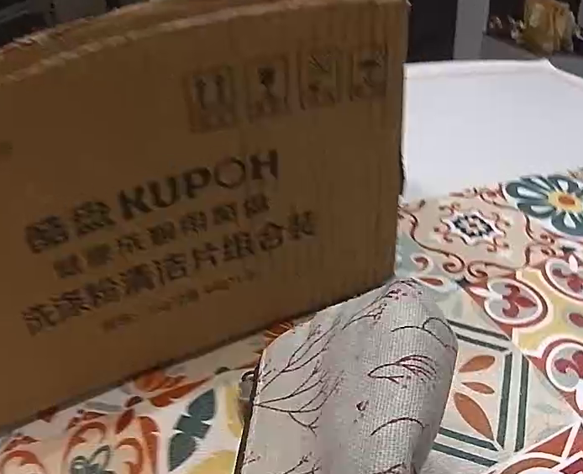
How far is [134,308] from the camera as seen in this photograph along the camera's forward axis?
0.214m

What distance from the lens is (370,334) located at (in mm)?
133

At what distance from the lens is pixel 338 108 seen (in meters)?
0.206

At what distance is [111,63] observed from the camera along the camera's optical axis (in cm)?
16.1

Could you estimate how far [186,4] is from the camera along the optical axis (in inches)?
11.50

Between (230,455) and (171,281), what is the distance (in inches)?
3.03

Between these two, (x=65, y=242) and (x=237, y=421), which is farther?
(x=237, y=421)

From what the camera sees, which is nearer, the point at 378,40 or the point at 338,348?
the point at 338,348

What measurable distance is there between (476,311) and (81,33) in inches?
10.85

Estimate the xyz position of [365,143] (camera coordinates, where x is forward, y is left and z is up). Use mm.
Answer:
(220, -31, 41)

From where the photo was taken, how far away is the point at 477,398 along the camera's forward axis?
21.0cm

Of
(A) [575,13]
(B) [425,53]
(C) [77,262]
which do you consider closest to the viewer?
(C) [77,262]

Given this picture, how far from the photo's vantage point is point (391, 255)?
26.3 centimetres

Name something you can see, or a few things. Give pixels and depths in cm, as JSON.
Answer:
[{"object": "grey printed cloth", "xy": [363, 397], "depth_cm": 11.8}, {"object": "cardboard box", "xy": [128, 196], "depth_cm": 18.8}]

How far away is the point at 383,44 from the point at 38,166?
137 millimetres

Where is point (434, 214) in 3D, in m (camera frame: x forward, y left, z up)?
(0.338, -0.095, 0.017)

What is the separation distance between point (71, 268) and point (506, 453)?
0.192m

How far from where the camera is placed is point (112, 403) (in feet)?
0.744
